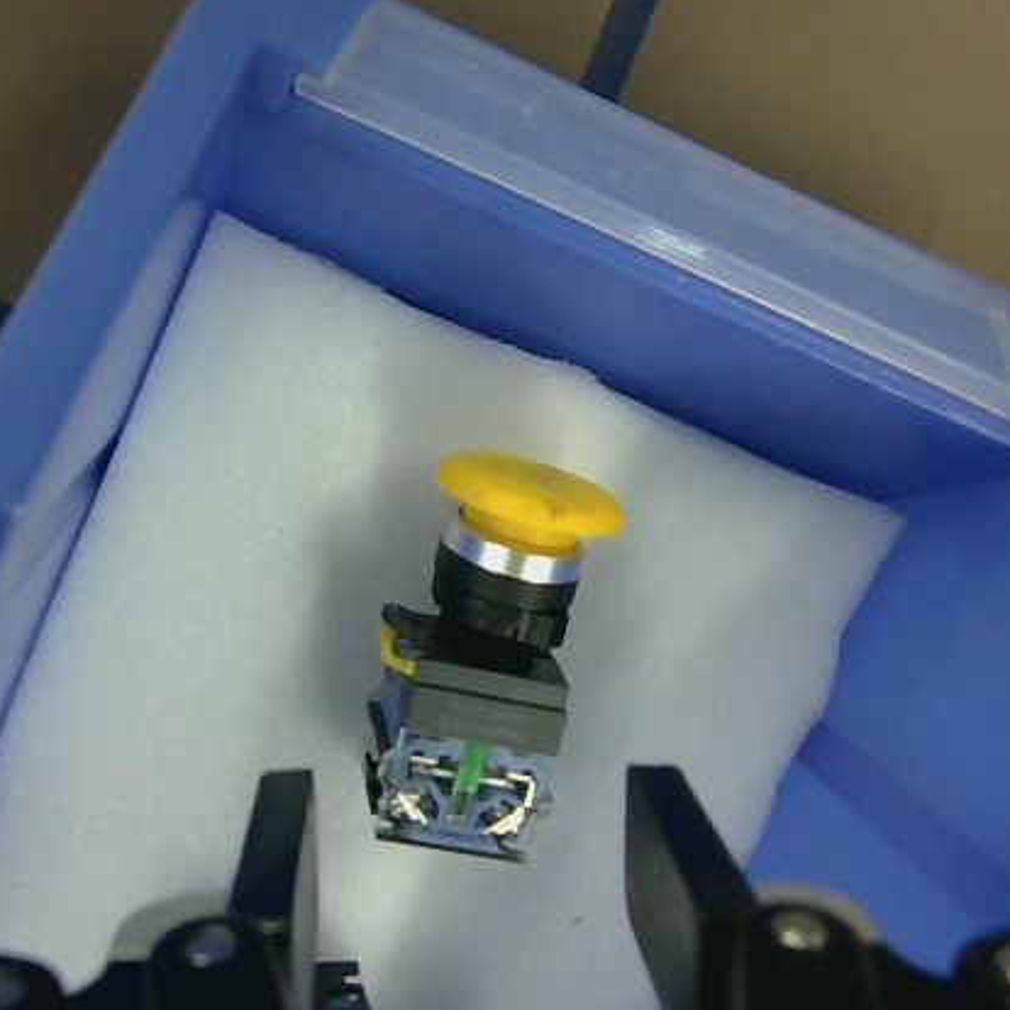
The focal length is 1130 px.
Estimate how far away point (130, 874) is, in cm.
25.4
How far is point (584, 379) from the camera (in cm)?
24.8
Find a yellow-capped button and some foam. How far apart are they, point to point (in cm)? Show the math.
Yellow-capped button: pixel (523, 503), depth ≈ 21.5 cm
Foam: pixel (269, 503), depth ≈ 24.5 cm
Offset across the image ≈ 5.1 cm
Depth offset = 24.5 − 21.5 = 3.0 cm
Total distance = √(offset across the image² + depth offset²) = √(5.1² + 3.0²) = 5.9 cm
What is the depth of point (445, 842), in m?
0.23
